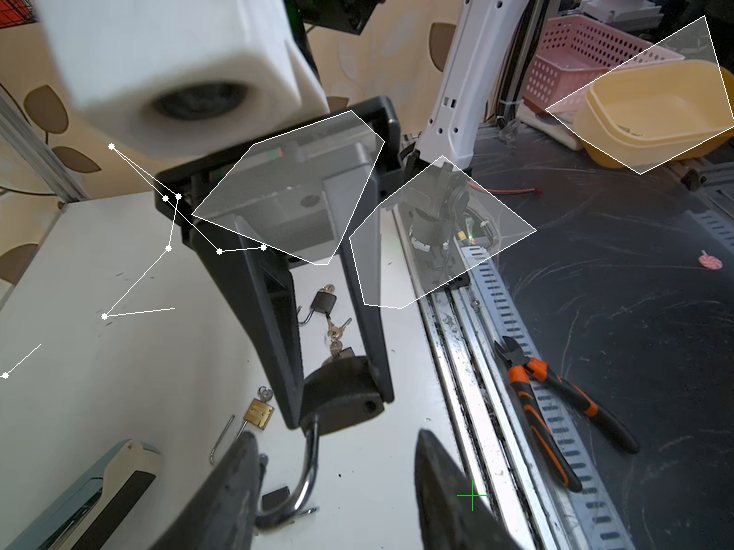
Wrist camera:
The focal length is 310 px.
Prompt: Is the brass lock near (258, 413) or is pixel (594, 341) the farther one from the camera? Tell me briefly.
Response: That's pixel (594, 341).

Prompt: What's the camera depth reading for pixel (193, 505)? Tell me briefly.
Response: I'd estimate 63mm.

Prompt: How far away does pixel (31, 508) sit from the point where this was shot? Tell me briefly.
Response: Its depth is about 316mm.

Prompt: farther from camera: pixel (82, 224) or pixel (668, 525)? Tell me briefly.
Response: Pixel (82, 224) is deeper.

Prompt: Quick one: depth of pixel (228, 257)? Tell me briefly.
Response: Its depth is about 108mm.

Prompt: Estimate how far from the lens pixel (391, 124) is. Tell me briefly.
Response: That's 119mm.

